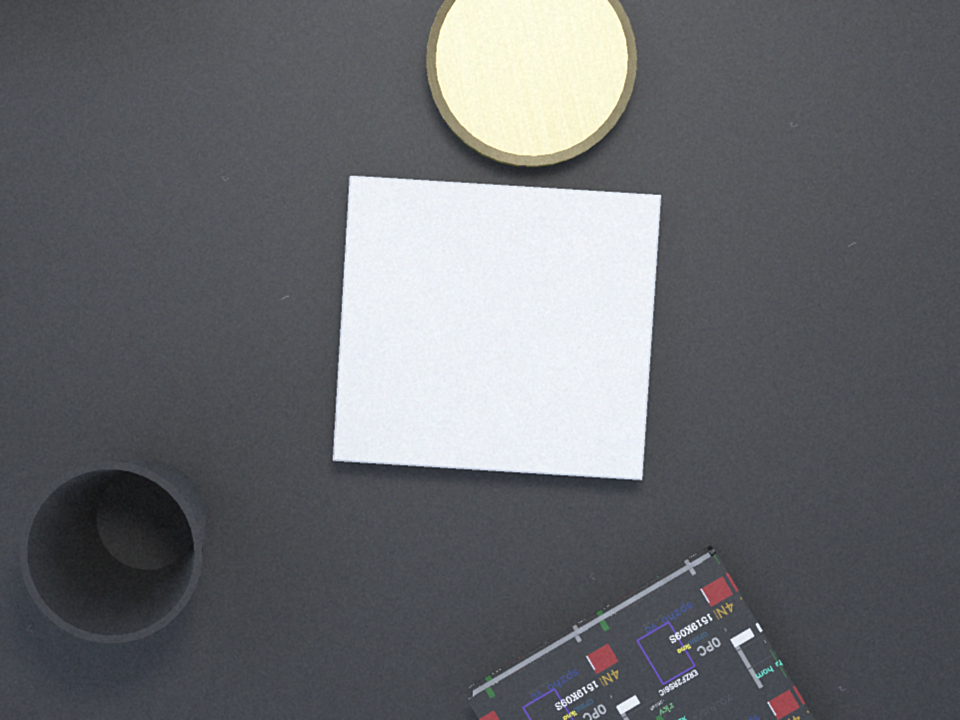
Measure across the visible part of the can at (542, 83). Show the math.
Physical span ~ 8.2 cm
Endpoints: (429, 83), (633, 83)
Span in pixels = 633 - 429 = 204 px
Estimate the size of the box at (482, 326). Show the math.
Physical span ~ 12.6 cm
Endpoints: (341, 318), (651, 337)
Span in pixels = sqrt((651 - 341)**2 + (337 - 318)**2) = 311 px
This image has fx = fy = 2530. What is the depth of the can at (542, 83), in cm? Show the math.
Depth = focal length * physical span / span in pixels = 2530 * 8.2 / 204 = 101.7 cm
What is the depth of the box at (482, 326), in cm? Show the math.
Depth = focal length * physical span / span in pixels = 2530 * 12.6 / 311 = 102.5 cm
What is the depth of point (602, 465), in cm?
103.3
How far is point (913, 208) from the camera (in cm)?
105.7
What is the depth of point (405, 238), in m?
1.028
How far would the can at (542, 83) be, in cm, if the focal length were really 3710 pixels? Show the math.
Depth = focal length * physical span / span in pixels = 3710 * 8.2 / 204 = 149.1 cm
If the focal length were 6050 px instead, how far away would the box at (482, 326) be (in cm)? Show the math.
Depth = focal length * physical span / span in pixels = 6050 * 12.6 / 311 = 245.1 cm
